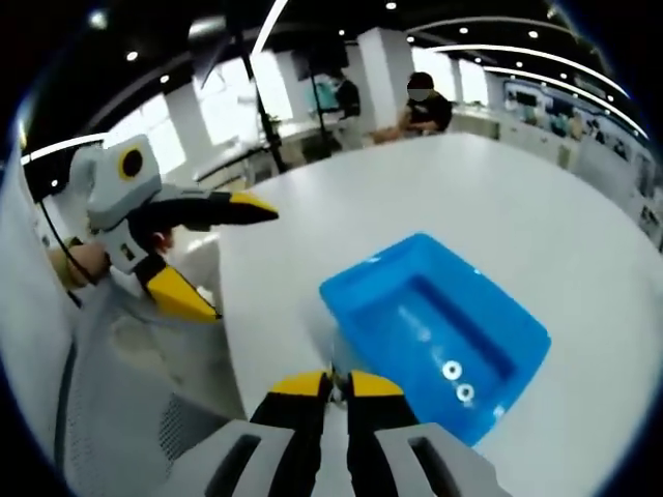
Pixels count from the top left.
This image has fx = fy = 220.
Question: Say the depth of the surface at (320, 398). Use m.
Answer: It's 0.077 meters away.

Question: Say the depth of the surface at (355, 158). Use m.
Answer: It's 0.633 meters away.

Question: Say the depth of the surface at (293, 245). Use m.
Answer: It's 0.336 meters away.

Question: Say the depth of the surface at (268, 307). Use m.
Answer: It's 0.253 meters away.

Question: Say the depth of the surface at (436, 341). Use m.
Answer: It's 0.177 meters away.

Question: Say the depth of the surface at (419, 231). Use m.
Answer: It's 0.304 meters away.

